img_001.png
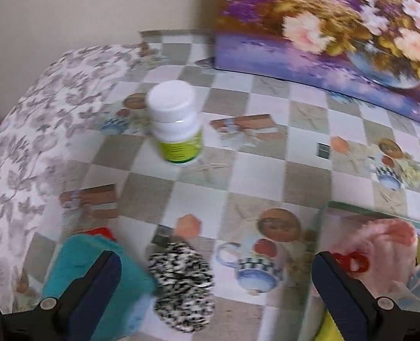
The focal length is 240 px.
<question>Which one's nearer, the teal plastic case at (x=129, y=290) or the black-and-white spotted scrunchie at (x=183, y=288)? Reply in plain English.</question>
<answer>In the depth comparison of the teal plastic case at (x=129, y=290) and the black-and-white spotted scrunchie at (x=183, y=288), the closer one is the teal plastic case.</answer>
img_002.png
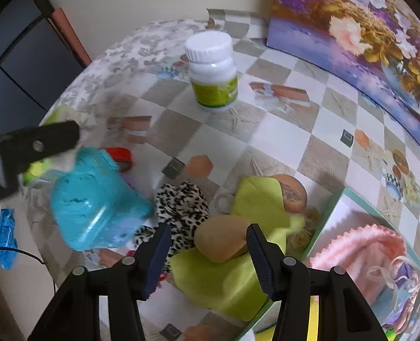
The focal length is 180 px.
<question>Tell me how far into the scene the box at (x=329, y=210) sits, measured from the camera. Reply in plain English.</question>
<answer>The camera's distance to the box at (x=329, y=210) comes out to 148 millimetres.</answer>
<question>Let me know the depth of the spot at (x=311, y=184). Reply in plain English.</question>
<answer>Measured from the camera, the spot at (x=311, y=184) is 181 millimetres away.</answer>
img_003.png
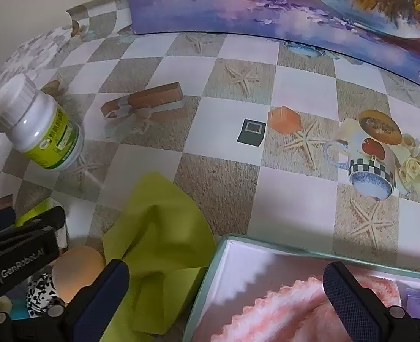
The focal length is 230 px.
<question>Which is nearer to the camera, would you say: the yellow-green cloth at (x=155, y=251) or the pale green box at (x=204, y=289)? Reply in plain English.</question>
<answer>Out of the yellow-green cloth at (x=155, y=251) and the pale green box at (x=204, y=289), closest to the camera is the pale green box.</answer>
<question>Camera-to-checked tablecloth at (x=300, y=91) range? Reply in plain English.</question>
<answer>The picture puts the checked tablecloth at (x=300, y=91) at a depth of 211 millimetres.</answer>
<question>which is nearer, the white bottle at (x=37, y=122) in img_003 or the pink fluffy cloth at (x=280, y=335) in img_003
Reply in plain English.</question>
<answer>For the white bottle at (x=37, y=122) in img_003 versus the pink fluffy cloth at (x=280, y=335) in img_003, closer to the camera is the pink fluffy cloth.</answer>
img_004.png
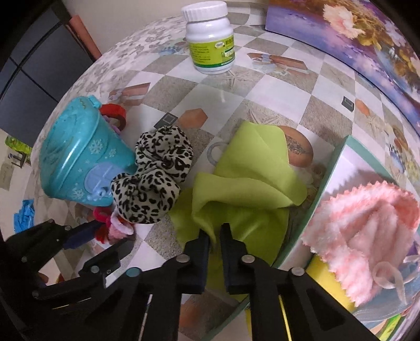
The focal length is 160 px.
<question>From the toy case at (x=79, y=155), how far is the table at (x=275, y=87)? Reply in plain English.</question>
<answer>distance from the toy case at (x=79, y=155) to the table at (x=275, y=87) is roughly 213 millimetres</answer>
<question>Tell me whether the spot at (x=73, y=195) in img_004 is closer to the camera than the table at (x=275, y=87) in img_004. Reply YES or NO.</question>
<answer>YES.</answer>
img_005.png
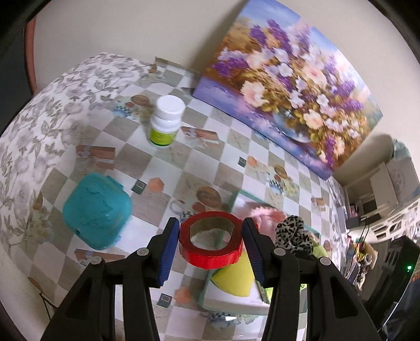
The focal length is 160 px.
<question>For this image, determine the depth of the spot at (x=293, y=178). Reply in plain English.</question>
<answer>From the viewpoint of this photo, the spot at (x=293, y=178) is 445 millimetres away.</answer>
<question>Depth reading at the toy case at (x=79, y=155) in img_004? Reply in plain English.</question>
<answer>Measured from the camera, the toy case at (x=79, y=155) in img_004 is 80 millimetres away.</answer>
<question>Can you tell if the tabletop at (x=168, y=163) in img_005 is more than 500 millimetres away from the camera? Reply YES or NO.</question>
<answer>NO.</answer>
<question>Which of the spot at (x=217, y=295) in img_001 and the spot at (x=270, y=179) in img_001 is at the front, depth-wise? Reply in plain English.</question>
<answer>Looking at the spot at (x=217, y=295) in img_001 and the spot at (x=270, y=179) in img_001, what sits nearer the lens is the spot at (x=217, y=295) in img_001.</answer>
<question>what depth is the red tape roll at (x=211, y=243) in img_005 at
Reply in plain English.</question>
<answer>The red tape roll at (x=211, y=243) in img_005 is at a depth of 277 millimetres.</answer>
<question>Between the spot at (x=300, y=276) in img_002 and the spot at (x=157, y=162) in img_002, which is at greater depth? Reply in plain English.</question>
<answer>For the spot at (x=300, y=276) in img_002 versus the spot at (x=157, y=162) in img_002, the deeper object is the spot at (x=157, y=162) in img_002.</answer>
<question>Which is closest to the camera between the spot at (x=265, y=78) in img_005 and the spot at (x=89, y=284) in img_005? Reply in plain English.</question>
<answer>Of the spot at (x=89, y=284) in img_005 and the spot at (x=265, y=78) in img_005, the one nearer the lens is the spot at (x=89, y=284) in img_005.</answer>
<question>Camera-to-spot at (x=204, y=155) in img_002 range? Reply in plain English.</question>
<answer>The camera's distance to the spot at (x=204, y=155) in img_002 comes out to 212 millimetres.</answer>
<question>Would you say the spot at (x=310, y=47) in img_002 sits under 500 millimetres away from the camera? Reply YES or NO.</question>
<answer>YES.</answer>
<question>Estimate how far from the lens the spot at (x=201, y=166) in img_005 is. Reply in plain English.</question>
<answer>The distance from the camera to the spot at (x=201, y=166) in img_005 is 337 millimetres.</answer>
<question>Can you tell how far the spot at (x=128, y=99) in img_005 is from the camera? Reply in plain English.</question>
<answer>The depth of the spot at (x=128, y=99) in img_005 is 339 millimetres.</answer>
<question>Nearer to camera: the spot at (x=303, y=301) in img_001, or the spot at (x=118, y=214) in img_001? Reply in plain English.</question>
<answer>Between the spot at (x=303, y=301) in img_001 and the spot at (x=118, y=214) in img_001, the one closer to the camera is the spot at (x=303, y=301) in img_001.</answer>
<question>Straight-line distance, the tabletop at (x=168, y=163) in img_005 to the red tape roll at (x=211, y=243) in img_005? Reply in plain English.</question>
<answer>A straight line from the tabletop at (x=168, y=163) in img_005 to the red tape roll at (x=211, y=243) in img_005 would be 175 millimetres long.</answer>
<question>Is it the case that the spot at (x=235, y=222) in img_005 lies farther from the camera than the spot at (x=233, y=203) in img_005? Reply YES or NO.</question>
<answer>NO.</answer>
